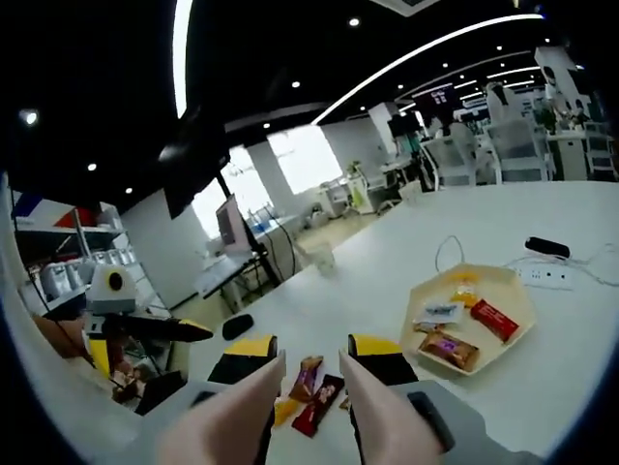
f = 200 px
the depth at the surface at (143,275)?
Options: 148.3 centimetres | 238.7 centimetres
238.7 centimetres
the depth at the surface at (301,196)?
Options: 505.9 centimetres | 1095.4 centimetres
505.9 centimetres
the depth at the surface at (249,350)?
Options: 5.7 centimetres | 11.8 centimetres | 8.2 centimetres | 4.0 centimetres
8.2 centimetres
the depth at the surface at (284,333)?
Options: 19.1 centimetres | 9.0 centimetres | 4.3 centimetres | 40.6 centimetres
40.6 centimetres
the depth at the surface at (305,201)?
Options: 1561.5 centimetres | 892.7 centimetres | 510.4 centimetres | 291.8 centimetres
510.4 centimetres
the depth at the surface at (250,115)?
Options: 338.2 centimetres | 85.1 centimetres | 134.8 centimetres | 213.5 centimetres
338.2 centimetres
